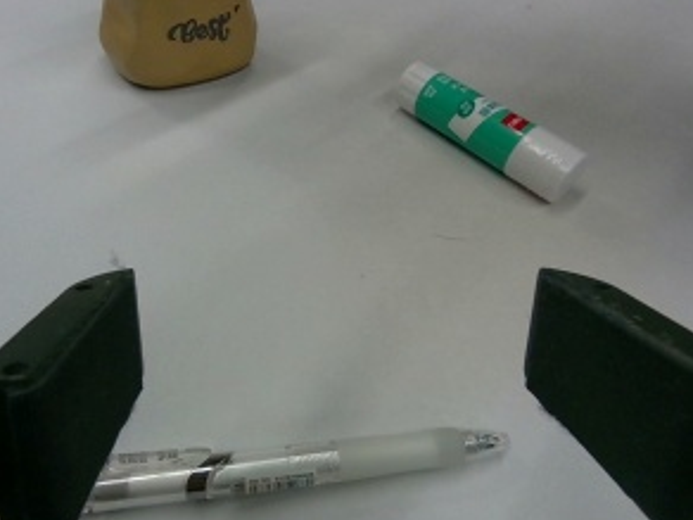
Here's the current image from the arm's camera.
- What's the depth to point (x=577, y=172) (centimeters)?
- 24.2 cm.
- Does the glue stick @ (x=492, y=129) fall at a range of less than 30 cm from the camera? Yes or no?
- Yes.
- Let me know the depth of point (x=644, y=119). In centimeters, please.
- 31.2 cm.
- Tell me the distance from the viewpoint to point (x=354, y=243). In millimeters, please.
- 216 mm.
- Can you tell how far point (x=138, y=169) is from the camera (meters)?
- 0.227 m.
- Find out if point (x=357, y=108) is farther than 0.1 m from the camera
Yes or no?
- Yes.
